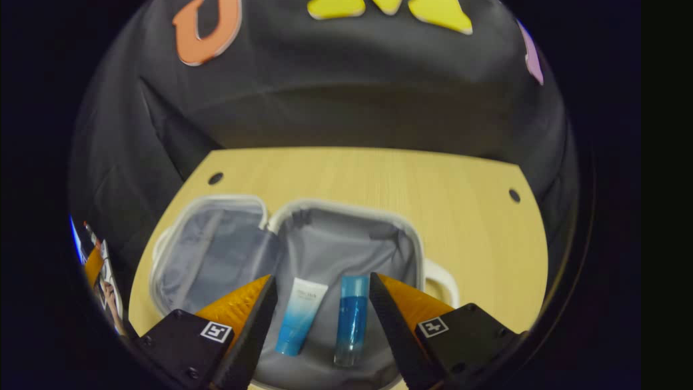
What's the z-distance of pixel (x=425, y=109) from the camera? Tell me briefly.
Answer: Pixel (x=425, y=109) sits 18.8 inches from the camera.
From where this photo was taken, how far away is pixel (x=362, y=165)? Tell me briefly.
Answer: The picture puts pixel (x=362, y=165) at a depth of 18.8 inches.
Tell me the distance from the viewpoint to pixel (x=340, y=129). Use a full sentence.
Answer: As far as I can tell, pixel (x=340, y=129) is 21.8 inches from the camera.
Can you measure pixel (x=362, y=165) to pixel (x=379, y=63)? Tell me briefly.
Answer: As the crow flies, pixel (x=362, y=165) to pixel (x=379, y=63) is 10.6 inches.
